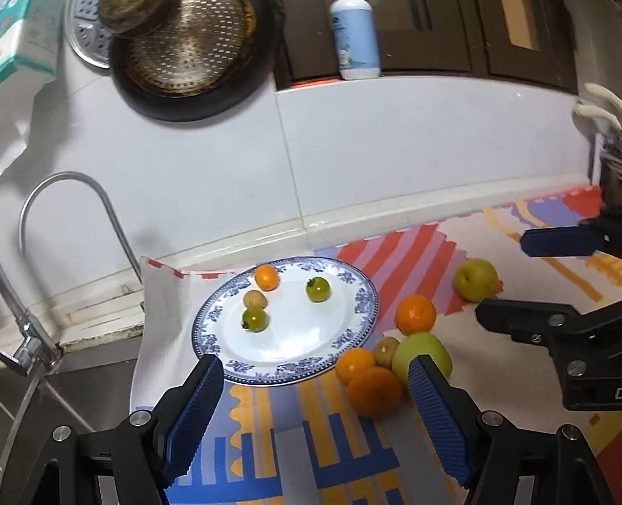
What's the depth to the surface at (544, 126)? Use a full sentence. The camera sees the surface at (544, 126) at a depth of 428 millimeters.
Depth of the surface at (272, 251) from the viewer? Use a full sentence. Looking through the camera, the surface at (272, 251) is about 439 millimeters away.
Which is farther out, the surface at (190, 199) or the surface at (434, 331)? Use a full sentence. Seen from the camera, of the surface at (190, 199) and the surface at (434, 331) the further one is the surface at (190, 199).
